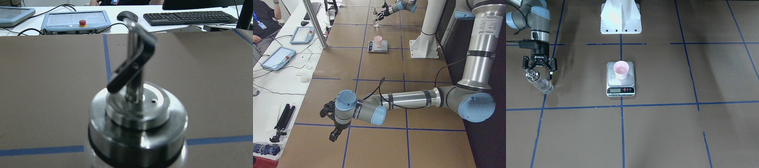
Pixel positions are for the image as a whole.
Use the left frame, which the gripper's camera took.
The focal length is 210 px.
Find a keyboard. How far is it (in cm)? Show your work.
Position in the image: (189, 17)
Opposite edges: (145, 19), (233, 16)
Apparent size = sqrt((233 - 145)^2 + (19 - 16)^2) = 88 px
Real size: about 43.8 cm
Distance from the camera = focal length * real size / apparent size = 210 * 43.8 / 88 = 104.5 cm
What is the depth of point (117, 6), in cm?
125.0
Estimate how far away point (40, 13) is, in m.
1.11
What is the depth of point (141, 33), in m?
0.10
